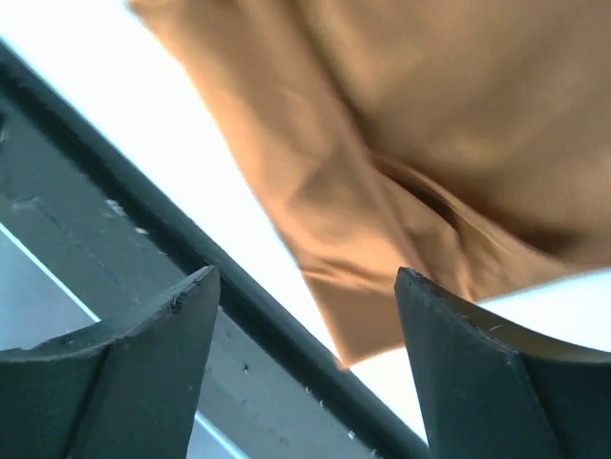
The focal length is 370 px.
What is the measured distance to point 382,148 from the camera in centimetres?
18.2

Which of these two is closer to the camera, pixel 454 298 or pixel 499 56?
pixel 454 298

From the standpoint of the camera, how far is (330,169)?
180 mm

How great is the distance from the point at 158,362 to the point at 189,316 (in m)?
0.02

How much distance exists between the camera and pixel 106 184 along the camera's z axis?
27.3 cm

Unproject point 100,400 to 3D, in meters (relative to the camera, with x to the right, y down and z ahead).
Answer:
(-0.038, 0.031, 0.068)

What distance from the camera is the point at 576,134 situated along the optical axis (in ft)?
0.50

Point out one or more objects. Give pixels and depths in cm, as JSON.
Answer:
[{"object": "napkin", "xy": [382, 172], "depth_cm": 18.1}]

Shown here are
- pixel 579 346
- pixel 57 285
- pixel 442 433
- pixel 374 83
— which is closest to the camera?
pixel 579 346

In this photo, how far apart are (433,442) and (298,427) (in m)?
0.20

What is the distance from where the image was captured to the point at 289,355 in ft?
0.87

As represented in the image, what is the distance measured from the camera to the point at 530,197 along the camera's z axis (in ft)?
0.55

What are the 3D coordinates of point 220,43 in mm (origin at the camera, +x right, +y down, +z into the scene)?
(-41, -85, 175)

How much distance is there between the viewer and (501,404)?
2.71 inches

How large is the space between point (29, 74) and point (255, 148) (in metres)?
0.19

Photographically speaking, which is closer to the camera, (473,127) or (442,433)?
(442,433)

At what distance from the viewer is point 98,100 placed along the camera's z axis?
0.792ft

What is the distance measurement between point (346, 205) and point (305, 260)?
0.04 m
